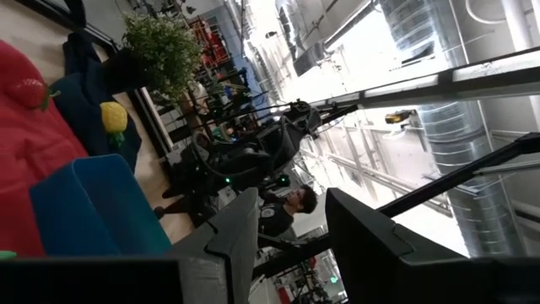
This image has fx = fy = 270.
if the hand moves 5 inches straight ahead, does it still fall short of the red cloth at (x=40, y=144)
yep

If I'm the end effector, what's the offset to the strawberry at (x=29, y=91) from my fingertips? A rough figure will do.
left 12 inches, up 1 inch, forward 9 inches

gripper has to go right for the red cloth at (x=40, y=144)?
nope

